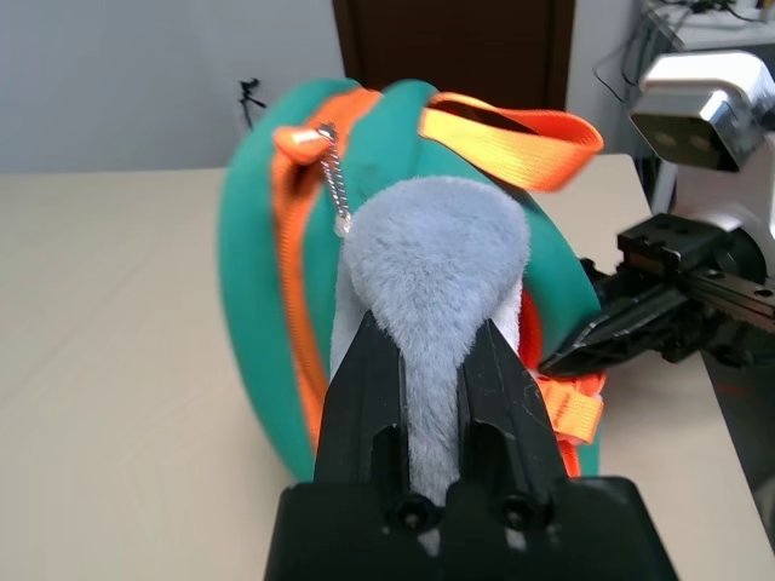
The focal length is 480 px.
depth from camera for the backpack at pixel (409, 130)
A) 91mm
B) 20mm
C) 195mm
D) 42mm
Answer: C
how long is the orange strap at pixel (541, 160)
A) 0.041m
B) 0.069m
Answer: B
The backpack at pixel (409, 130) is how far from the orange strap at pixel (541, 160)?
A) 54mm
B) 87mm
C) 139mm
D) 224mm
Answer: A
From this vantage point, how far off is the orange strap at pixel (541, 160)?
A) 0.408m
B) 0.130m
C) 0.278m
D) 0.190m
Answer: D
